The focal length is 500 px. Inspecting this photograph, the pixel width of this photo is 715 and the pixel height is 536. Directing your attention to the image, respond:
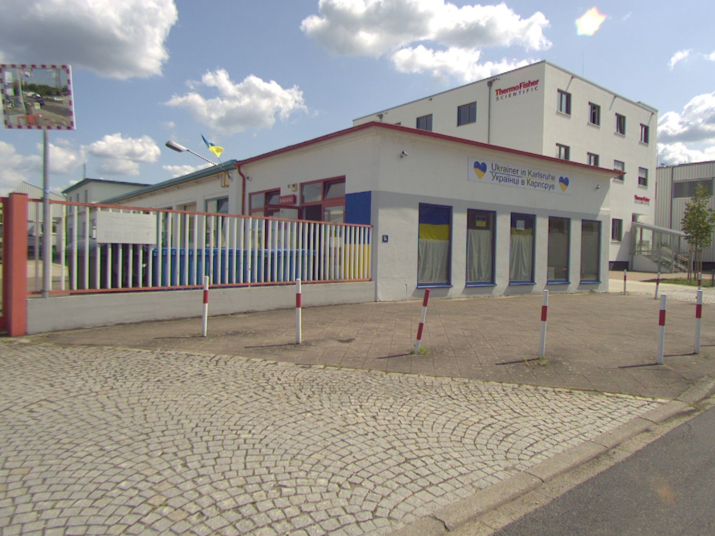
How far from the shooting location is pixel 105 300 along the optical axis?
839cm

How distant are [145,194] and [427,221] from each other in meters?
21.0

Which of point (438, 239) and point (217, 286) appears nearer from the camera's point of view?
point (217, 286)

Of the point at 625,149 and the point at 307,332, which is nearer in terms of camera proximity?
the point at 307,332

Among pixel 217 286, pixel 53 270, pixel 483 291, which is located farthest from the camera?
pixel 483 291

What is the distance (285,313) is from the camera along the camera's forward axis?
1036cm

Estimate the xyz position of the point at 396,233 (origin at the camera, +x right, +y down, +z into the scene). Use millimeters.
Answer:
(1059, -915, 13692)

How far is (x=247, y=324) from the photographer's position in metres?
8.91

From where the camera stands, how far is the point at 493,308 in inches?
486

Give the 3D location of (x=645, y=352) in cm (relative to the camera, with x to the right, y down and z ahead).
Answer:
(421, 118, 733)

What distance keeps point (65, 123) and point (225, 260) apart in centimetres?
380

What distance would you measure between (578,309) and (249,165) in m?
12.6

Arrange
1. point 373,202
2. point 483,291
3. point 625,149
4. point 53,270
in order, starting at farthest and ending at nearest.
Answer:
point 625,149 > point 483,291 > point 373,202 > point 53,270

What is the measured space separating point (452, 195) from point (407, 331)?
704cm

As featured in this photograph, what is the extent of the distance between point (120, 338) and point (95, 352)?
851 millimetres

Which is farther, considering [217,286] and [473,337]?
[217,286]

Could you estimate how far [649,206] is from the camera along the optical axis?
4288 cm

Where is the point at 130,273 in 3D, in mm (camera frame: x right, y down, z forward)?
(-3910, 95, 8749)

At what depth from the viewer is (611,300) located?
1497cm

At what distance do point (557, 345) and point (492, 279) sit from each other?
837cm

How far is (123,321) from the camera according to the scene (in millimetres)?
8616

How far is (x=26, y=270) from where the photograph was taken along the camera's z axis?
7.57m

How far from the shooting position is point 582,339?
26.9 feet
